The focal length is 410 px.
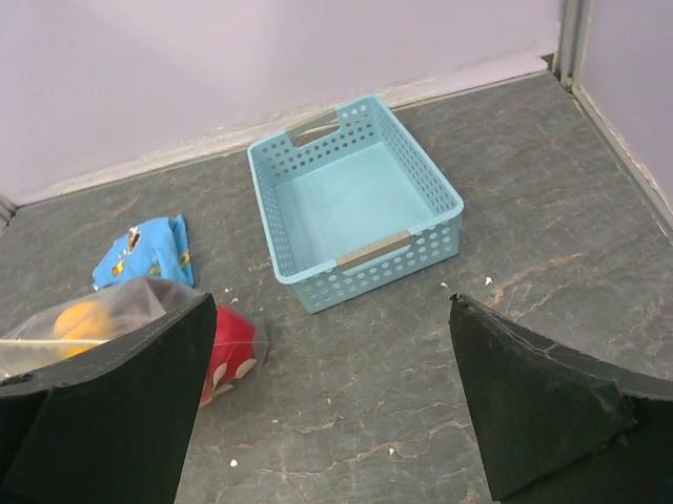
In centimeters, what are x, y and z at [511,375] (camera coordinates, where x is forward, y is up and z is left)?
(9.7, -2.9, -4.2)

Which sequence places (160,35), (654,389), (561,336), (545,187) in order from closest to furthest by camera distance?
(654,389) → (561,336) → (545,187) → (160,35)

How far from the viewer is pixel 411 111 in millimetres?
698

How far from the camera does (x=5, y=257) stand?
0.79m

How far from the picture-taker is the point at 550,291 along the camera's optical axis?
0.42 metres

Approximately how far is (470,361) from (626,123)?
56.1 cm

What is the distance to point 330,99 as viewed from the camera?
2.474 feet

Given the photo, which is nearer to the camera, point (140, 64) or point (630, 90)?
point (630, 90)

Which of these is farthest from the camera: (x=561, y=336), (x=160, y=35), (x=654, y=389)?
(x=160, y=35)

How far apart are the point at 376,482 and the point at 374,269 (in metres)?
0.21

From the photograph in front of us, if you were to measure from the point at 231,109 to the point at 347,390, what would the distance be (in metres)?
0.58

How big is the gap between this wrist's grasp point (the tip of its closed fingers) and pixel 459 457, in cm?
27.7

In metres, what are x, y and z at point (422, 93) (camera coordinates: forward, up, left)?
(0.717, 0.280, -0.151)

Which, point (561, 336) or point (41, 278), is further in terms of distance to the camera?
point (41, 278)

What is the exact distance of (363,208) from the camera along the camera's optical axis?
57.6 centimetres

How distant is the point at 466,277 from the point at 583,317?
11.9 cm

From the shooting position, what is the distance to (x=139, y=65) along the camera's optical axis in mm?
709

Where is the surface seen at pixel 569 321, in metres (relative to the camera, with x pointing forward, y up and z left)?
(0.396, -0.067, -0.226)

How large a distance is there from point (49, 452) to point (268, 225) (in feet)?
1.42

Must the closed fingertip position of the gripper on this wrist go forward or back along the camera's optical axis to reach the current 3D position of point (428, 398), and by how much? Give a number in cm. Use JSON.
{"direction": "forward", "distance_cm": 23.9}

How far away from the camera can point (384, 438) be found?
0.38 metres

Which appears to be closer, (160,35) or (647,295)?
(647,295)

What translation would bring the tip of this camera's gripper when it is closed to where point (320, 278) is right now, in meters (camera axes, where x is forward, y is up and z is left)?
(0.283, -0.010, 0.015)

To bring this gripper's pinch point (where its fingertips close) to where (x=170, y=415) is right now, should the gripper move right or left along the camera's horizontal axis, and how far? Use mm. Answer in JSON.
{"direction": "left", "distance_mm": 42}

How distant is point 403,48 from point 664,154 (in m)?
0.41

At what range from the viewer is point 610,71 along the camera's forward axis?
0.55 meters

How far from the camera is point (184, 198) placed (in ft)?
2.40
